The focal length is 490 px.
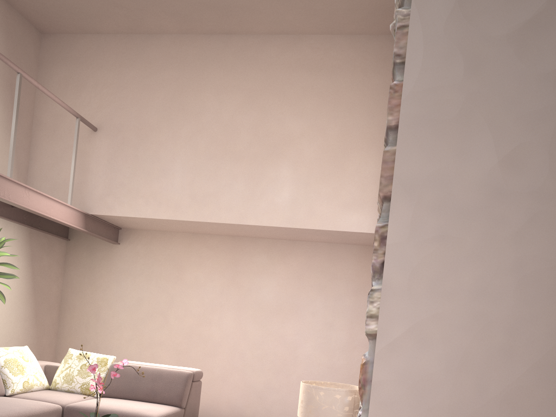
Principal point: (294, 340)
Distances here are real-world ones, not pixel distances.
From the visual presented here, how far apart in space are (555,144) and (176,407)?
4093 millimetres

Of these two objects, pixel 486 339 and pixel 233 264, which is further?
pixel 233 264

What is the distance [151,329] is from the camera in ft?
20.1

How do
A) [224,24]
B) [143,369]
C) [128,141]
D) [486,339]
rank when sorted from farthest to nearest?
[128,141] > [224,24] > [143,369] > [486,339]

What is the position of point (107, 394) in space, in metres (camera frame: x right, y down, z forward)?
(-1.68, 0.49, 4.42)

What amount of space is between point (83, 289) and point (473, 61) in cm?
646

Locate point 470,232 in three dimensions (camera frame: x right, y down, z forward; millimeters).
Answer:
(180, -111, 504)

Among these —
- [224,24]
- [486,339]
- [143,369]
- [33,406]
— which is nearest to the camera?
[486,339]

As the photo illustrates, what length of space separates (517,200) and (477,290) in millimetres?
98

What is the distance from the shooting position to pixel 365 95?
199 inches

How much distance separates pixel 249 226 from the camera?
5.32 metres

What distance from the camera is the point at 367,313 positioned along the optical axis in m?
0.55

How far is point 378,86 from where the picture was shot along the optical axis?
5.02 metres

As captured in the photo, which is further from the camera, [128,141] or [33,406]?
[128,141]

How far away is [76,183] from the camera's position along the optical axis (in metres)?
5.56

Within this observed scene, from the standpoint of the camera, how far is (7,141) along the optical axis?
5.32 metres

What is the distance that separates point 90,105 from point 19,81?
4.12 ft

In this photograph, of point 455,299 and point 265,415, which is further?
point 265,415

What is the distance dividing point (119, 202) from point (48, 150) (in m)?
1.08

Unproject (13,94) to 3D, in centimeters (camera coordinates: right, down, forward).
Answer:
(-304, -266, 533)

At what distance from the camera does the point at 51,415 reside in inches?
148

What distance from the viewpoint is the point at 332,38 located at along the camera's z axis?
510 centimetres

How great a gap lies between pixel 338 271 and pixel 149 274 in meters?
2.36
